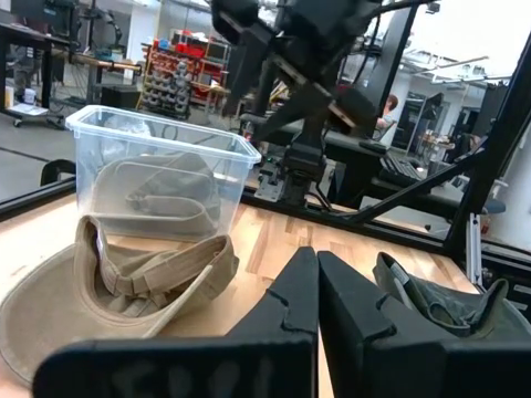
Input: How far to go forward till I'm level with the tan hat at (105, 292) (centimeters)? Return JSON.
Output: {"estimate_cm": 19.2}
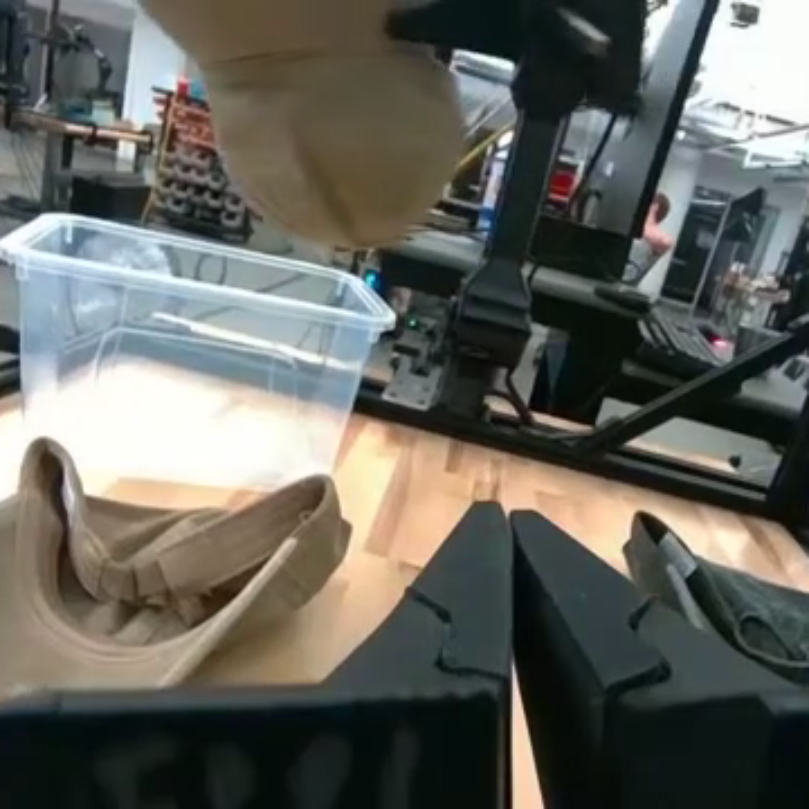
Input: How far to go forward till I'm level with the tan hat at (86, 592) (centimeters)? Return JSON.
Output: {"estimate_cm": 19.3}
